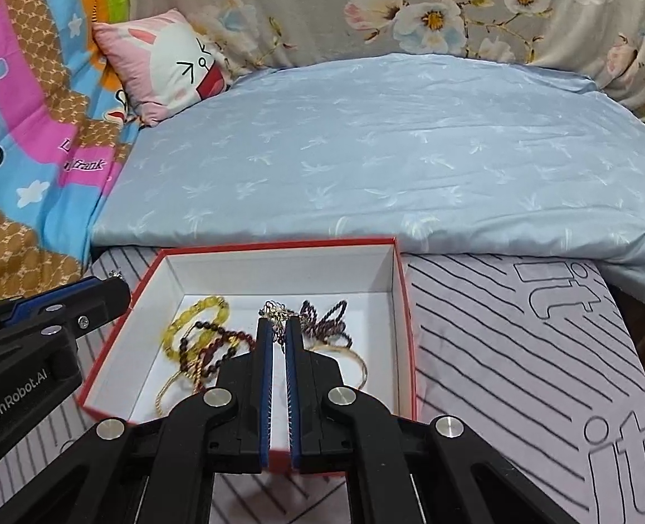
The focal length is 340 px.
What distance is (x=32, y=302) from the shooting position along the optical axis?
0.105 meters

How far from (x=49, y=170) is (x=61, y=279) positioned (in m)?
0.213

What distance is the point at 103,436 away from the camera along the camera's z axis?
57 millimetres

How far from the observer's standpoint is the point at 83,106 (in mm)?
560

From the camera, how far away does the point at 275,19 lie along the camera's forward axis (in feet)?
2.771

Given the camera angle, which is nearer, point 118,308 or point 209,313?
point 118,308

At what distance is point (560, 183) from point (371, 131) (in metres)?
0.321

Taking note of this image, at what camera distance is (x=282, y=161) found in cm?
49.6

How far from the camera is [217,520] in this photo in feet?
0.597

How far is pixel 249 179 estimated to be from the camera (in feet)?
1.532

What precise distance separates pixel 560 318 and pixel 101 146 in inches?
30.27

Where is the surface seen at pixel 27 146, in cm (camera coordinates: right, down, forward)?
(-52.7, -20.6, 42.6)

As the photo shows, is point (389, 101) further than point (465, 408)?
Yes

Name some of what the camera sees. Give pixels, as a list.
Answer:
- small silvery trinket (275, 311)

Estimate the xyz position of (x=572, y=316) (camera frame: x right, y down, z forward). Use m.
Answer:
(0.246, 0.055, 0.269)

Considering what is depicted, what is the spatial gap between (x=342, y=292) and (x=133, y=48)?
2.741 feet

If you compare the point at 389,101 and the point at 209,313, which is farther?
the point at 389,101

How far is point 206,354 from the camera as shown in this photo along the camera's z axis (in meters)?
0.286
